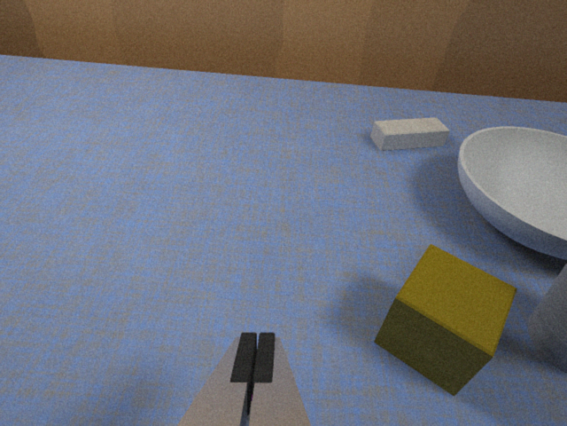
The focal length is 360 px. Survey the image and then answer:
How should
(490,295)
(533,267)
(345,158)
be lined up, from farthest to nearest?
(345,158)
(533,267)
(490,295)

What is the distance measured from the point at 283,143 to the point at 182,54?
0.293m

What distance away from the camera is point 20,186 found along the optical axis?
0.294m

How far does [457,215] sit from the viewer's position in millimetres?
304

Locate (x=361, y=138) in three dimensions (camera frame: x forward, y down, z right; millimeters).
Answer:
(382, -78, 81)

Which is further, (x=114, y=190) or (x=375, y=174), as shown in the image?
(x=375, y=174)

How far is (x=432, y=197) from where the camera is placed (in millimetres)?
319

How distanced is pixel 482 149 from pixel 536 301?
0.147 metres

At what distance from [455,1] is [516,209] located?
1.091ft

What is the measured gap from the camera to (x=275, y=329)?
0.218 metres

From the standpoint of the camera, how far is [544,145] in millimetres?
336

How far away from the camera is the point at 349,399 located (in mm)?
191

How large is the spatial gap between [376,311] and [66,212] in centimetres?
23.7

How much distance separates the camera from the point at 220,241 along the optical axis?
0.265 m

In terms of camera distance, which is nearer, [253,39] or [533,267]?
[533,267]

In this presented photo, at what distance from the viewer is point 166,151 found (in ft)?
1.126

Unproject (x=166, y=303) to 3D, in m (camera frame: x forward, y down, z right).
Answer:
(0.226, 0.056, -0.072)

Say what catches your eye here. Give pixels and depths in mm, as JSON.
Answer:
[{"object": "block", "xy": [408, 133], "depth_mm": 359}, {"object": "bowl", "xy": [519, 184], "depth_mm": 334}, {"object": "cube", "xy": [446, 319], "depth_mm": 175}]
